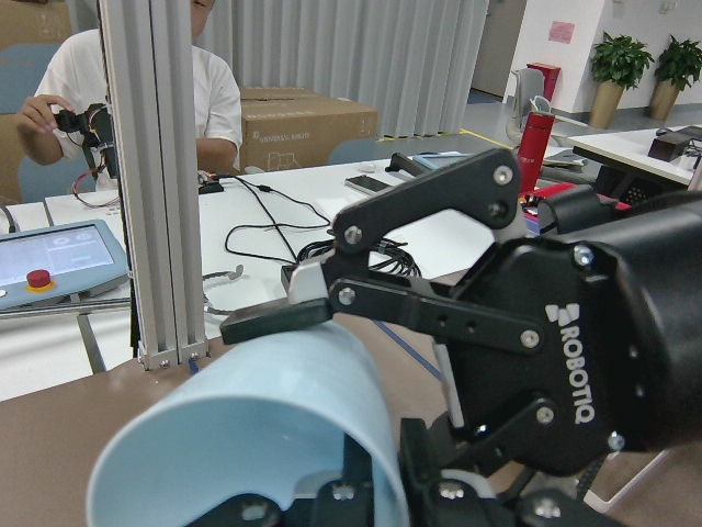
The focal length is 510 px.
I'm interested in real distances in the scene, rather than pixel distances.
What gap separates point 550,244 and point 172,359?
1.530ft

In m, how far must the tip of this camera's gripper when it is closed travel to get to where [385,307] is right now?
0.044

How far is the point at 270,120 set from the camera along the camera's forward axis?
9.265ft

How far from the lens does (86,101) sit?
136.8 cm

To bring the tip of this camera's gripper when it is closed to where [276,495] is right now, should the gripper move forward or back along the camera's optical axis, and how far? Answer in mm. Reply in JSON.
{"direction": "forward", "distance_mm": 22}

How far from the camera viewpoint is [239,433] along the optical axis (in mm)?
183

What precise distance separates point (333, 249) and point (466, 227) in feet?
3.344

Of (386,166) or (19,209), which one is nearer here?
(19,209)

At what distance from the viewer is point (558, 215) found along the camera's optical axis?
23.1 centimetres

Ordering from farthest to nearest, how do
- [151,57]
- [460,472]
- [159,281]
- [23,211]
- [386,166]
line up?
1. [386,166]
2. [23,211]
3. [159,281]
4. [151,57]
5. [460,472]

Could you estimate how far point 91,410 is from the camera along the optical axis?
1.597 feet

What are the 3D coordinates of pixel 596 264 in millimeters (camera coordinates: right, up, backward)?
(74, 1, -156)

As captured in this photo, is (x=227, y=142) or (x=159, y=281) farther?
(x=227, y=142)

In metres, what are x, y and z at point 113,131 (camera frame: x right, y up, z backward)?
(-0.206, 0.115, -0.435)

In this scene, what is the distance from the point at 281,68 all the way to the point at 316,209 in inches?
110.12

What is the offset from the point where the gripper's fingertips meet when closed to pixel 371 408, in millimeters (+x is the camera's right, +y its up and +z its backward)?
(-8, 19, 23)

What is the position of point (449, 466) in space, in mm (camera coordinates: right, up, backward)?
(31, -65, -166)

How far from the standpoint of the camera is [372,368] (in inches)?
7.00

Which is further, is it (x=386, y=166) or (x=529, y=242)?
(x=386, y=166)

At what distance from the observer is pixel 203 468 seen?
17.0 cm

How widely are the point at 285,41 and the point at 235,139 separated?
2.293 metres

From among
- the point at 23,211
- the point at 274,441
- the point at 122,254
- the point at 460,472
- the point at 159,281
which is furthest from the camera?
the point at 23,211

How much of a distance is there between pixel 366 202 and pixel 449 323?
0.045 m

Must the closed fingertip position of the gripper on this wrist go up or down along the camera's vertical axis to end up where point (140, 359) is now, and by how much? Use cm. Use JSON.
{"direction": "down", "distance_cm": 4.1}

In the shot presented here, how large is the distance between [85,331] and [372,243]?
0.668 m

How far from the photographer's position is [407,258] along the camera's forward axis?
3.166 ft

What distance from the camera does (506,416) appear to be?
0.163 m
